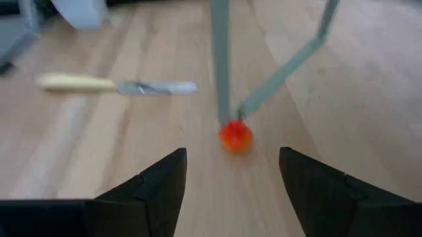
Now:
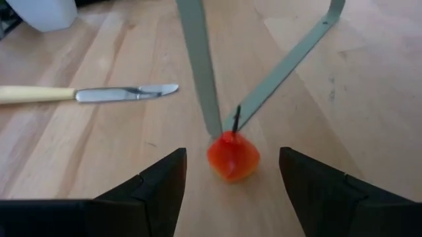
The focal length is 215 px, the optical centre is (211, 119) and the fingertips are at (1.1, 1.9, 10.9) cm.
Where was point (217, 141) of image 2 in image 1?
[226, 126]
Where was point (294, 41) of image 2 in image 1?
[287, 57]
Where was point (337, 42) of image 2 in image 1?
[319, 62]
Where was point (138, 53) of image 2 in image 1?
[162, 56]
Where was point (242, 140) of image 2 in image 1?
[244, 126]
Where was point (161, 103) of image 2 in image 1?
[184, 98]
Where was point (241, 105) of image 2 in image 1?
[244, 102]
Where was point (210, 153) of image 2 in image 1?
[221, 134]
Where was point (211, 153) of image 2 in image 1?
[222, 134]
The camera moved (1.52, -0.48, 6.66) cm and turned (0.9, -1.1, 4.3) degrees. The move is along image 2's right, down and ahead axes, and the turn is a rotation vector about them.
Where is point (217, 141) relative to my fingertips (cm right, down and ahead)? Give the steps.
In image 1: (226, 126)
Lens distortion: small, but the shift is too small to rely on once the turn is undone
Depth by eye ≈ 12.5 cm
Right of the camera = (x - centre x) × depth / focal length = (217 - 211) × 12.5 / 215 = 0.3 cm
Down from the camera = (y - centre y) × depth / focal length = (141 - 119) × 12.5 / 215 = 1.3 cm
From the fingertips = (right, down, depth) - fingertips = (0.3, 1.3, 12.5) - (1.1, 1.9, 10.9) = (-0.8, -0.6, 1.6) cm
Between the fingers? no
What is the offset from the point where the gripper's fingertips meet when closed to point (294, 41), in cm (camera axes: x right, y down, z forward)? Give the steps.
In image 1: (287, 57)
Lens distortion: small
Without the rotation = (287, 57) rotated by (-0.9, 1.1, -4.3) degrees = (287, 55)
Disparity in y = 55 - 41 = 14 px
Pixels from centre = 55 - 119 = -64 px
Depth = (focal length × move down - pixels from centre × move ahead) / disparity = (215 × (-0.48) - (-64) × 6.66) / 14 = (-103.2 - (-426.24)) / 14 = 323.04 / 14 = 23.1 cm
Right of the camera = (x - centre x) × depth / focal length = (294 - 211) × 23.1 / 215 = 8.9 cm
Down from the camera = (y - centre y) × depth / focal length = (41 - 119) × 23.1 / 215 = -8.4 cm
From the fingertips = (right, down, depth) - fingertips = (8.9, -8.4, 23.1) - (1.1, 1.9, 10.9) = (7.8, -10.3, 12.2) cm
Between the fingers? no
